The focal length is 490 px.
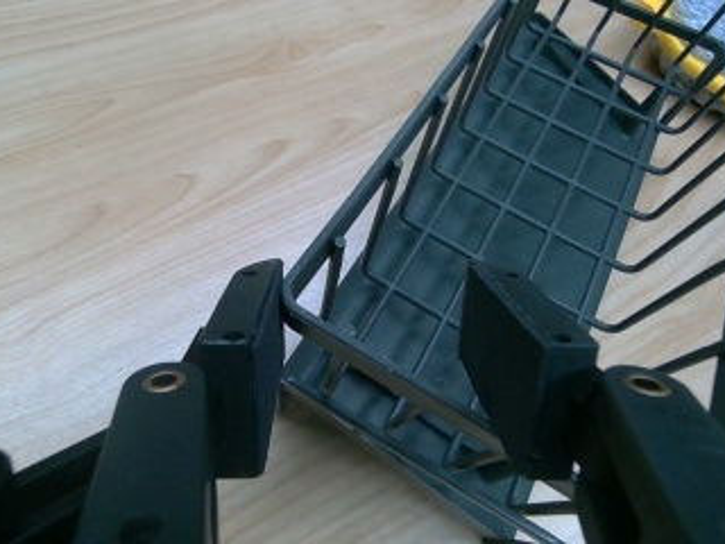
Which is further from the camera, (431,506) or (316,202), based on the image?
(316,202)

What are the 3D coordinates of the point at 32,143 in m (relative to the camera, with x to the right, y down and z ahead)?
(-0.158, -0.061, 0.223)

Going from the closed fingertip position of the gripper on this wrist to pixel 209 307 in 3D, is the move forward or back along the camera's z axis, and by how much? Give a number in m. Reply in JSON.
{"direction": "forward", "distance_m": 0.087}

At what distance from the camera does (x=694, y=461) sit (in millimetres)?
55

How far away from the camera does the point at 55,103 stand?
0.23m

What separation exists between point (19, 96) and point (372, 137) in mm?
181

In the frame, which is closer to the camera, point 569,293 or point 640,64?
point 569,293

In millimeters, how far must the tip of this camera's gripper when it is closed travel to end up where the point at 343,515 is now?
99

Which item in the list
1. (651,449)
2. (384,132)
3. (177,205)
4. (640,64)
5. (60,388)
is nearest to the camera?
(651,449)

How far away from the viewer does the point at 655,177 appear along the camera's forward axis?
0.28 metres

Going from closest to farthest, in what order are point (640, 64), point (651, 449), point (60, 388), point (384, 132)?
point (651, 449) → point (60, 388) → point (384, 132) → point (640, 64)

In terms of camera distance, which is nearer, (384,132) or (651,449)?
(651,449)

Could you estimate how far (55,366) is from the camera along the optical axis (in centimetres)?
17.9

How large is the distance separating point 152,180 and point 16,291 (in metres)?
0.07

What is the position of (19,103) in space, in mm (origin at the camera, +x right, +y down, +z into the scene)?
(-172, -85, 232)

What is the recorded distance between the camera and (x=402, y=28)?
0.30 meters

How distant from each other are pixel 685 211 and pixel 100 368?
29.0 cm

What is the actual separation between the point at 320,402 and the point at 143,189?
0.14m

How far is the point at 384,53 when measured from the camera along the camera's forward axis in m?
0.29

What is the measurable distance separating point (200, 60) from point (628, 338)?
257mm

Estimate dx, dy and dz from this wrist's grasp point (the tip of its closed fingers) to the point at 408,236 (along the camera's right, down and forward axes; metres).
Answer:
(0.019, -0.023, 0.112)

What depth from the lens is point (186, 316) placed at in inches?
7.76

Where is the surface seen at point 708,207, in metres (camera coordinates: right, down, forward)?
(0.182, -0.034, 0.272)

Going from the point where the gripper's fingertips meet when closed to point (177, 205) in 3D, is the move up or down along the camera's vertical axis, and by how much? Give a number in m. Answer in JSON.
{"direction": "up", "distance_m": 0.038}

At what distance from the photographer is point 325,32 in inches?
11.42

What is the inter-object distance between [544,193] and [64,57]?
260 mm

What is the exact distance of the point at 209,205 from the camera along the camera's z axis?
223 mm
